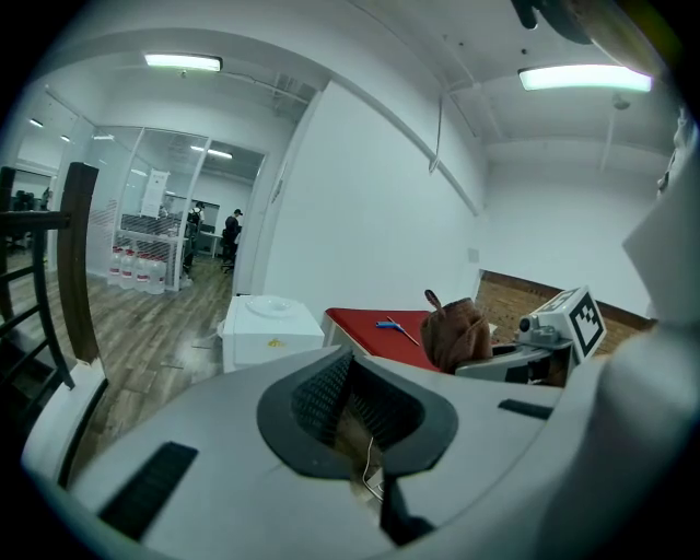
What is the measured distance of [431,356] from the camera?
17.3 cm

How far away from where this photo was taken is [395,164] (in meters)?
1.01

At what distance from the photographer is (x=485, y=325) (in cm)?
14.3

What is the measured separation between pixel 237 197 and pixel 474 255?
599.3cm

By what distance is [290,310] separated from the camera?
547 millimetres

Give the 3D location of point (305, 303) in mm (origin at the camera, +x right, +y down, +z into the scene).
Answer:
(-251, 157, 906)

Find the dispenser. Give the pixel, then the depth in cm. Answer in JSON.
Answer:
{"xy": [271, 327], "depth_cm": 43.0}

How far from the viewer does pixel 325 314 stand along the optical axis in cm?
98.8

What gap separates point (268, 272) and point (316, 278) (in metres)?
0.26

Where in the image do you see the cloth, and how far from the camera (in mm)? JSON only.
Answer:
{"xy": [458, 335], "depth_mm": 150}

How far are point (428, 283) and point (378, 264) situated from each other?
2.322ft

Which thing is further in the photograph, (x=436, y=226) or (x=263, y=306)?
(x=436, y=226)

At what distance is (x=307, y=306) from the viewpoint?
920 millimetres

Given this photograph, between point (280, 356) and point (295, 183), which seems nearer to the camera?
point (280, 356)

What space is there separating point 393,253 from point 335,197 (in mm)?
576

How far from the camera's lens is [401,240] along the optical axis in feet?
3.92

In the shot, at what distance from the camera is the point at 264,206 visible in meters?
2.20

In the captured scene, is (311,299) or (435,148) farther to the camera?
(435,148)

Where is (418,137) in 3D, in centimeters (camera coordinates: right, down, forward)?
(51.7, -105.4, 98.2)
